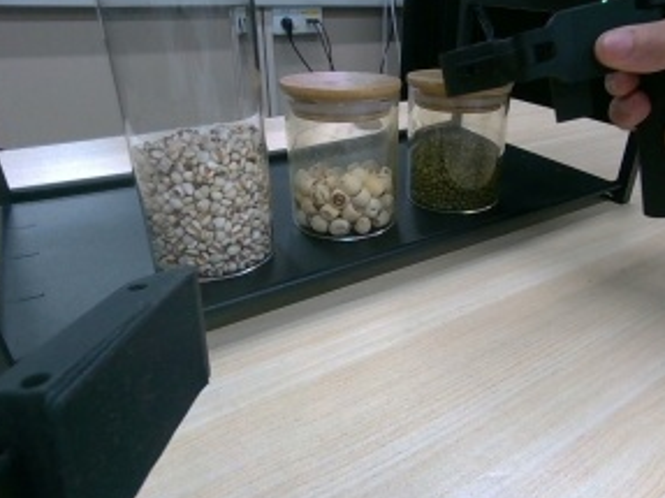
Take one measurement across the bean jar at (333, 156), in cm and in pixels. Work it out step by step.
Actual span ≈ 6.5 cm
Edges: (288, 156), (397, 156)
Span in pixels = 397 - 288 = 109 px
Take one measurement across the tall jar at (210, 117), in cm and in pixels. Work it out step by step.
Actual span ≈ 5.9 cm
Edges: (126, 126), (260, 113)
Span in pixels = √((260 - 126)² + (126 - 113)²) = 135 px
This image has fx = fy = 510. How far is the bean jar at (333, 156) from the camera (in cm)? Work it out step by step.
Distance = focal length · actual span / span in pixels = 510 · 6.5 / 109 = 30.4 cm
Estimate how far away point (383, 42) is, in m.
2.318
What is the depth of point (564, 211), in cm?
38.0
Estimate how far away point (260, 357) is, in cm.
22.1
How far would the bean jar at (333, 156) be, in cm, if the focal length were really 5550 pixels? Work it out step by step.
Distance = focal length · actual span / span in pixels = 5550 · 6.5 / 109 = 331.0 cm
